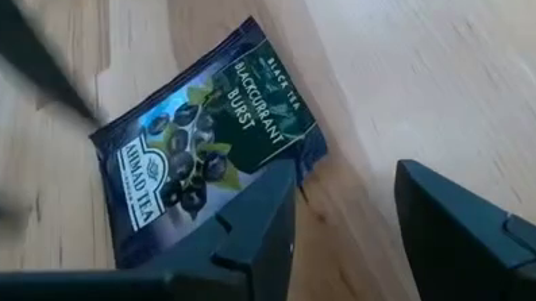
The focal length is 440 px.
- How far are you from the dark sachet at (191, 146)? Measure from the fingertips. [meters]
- approx. 0.059 m
